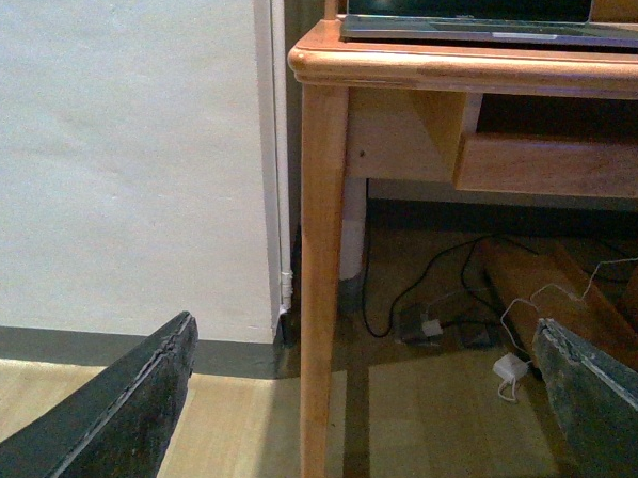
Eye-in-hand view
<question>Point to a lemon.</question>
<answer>This image doesn't seem to have a lemon in it.</answer>
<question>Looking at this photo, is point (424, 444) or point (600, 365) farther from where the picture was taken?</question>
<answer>Point (424, 444)</answer>
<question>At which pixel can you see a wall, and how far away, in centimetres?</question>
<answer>(125, 150), 69.9 centimeters</answer>
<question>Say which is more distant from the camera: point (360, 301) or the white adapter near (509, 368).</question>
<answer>Point (360, 301)</answer>
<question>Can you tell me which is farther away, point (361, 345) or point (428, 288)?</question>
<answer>Point (428, 288)</answer>
